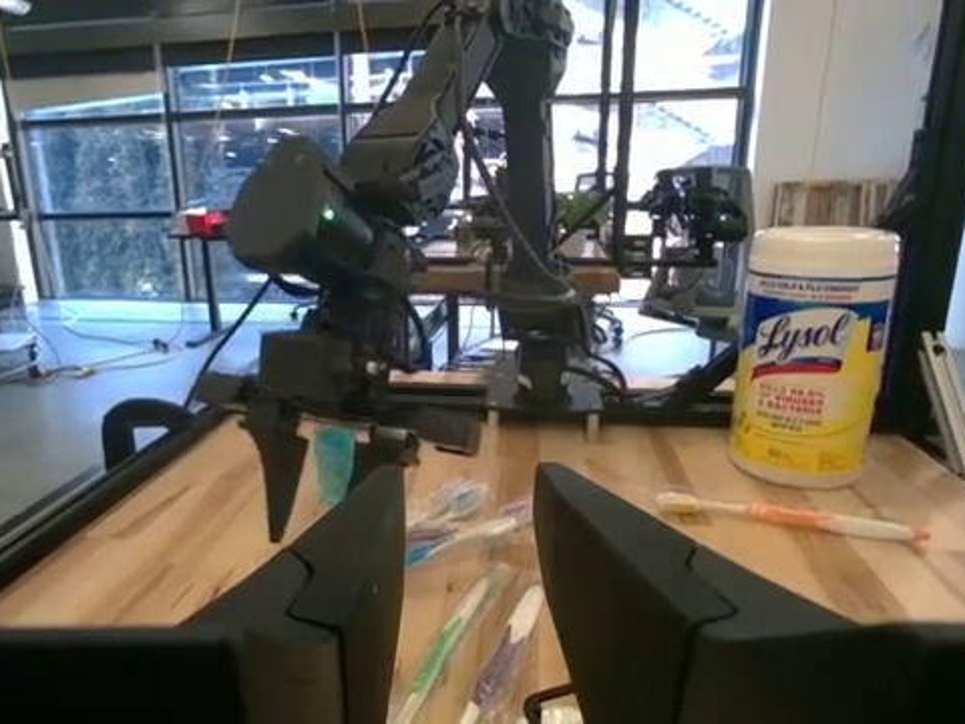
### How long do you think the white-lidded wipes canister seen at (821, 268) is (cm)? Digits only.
21

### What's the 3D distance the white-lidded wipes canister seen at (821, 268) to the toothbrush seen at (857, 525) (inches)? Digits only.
8

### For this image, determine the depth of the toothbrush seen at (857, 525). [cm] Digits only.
48

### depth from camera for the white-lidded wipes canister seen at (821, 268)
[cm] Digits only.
50

